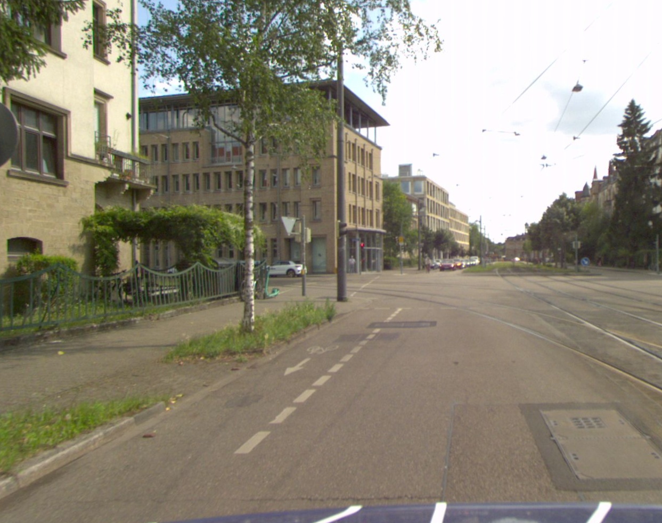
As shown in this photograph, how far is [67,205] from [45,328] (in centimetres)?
702

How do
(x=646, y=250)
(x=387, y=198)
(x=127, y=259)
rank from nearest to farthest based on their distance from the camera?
(x=127, y=259) → (x=646, y=250) → (x=387, y=198)

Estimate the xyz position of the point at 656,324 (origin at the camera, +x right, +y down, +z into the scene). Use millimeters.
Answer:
(8677, 1696, 11340)

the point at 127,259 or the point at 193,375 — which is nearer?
the point at 193,375

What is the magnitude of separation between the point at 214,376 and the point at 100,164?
11.8 m

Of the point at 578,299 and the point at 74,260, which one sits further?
the point at 578,299

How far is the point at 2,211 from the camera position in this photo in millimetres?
14020

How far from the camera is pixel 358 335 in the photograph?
10807mm

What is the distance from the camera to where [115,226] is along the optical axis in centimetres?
1681

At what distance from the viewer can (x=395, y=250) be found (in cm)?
7032

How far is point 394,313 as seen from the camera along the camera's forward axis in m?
14.7

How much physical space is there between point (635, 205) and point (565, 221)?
1118 centimetres

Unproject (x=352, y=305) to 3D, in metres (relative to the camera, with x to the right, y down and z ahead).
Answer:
(0.93, 1.56, 17.29)

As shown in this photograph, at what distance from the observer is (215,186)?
52.9 m

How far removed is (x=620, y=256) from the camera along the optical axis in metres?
57.0

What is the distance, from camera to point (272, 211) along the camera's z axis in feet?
165

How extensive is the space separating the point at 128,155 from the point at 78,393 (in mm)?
16348

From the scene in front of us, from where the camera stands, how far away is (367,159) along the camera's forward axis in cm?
5436

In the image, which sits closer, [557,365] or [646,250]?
[557,365]

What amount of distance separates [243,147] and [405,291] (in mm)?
15360

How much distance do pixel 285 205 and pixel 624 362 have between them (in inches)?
1731

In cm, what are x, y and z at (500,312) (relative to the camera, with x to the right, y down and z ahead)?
(587, 175, 1578)

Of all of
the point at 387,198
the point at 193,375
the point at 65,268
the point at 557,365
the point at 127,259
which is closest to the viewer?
the point at 557,365
